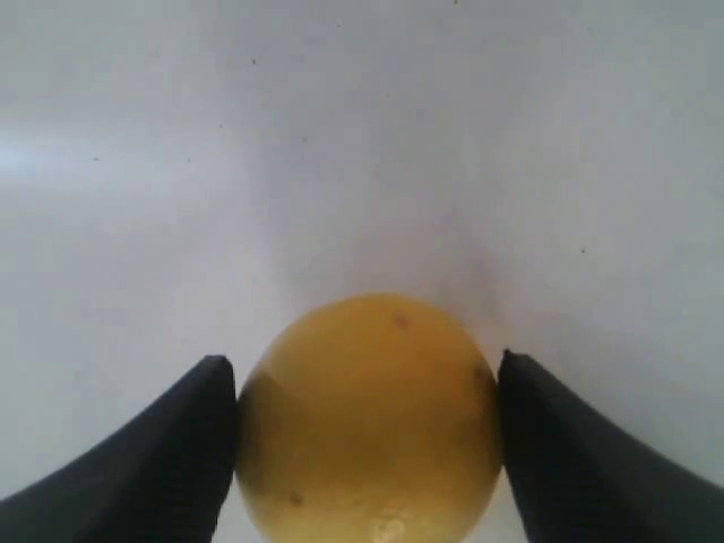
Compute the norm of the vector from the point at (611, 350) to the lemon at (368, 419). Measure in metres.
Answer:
0.059m
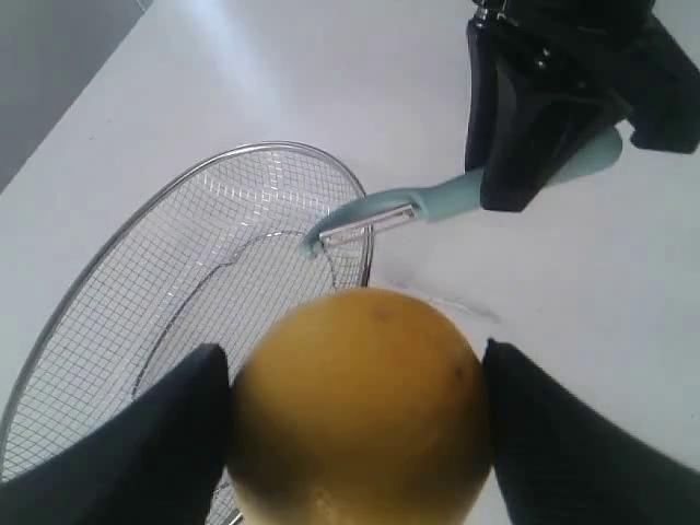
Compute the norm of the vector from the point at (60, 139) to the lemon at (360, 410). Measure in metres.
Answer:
0.590m
